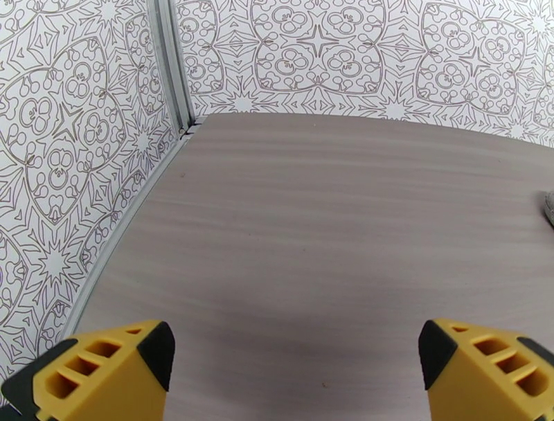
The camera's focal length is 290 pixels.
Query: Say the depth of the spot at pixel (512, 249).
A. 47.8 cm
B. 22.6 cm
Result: B.
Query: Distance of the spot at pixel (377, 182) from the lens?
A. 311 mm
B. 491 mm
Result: A.
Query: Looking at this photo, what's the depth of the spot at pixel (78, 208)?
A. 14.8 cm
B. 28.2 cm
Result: B.
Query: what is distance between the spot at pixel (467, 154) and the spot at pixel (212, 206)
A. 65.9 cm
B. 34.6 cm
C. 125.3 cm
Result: B.
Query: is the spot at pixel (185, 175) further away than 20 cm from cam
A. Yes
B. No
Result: A.
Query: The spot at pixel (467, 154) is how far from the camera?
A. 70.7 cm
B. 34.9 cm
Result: B.
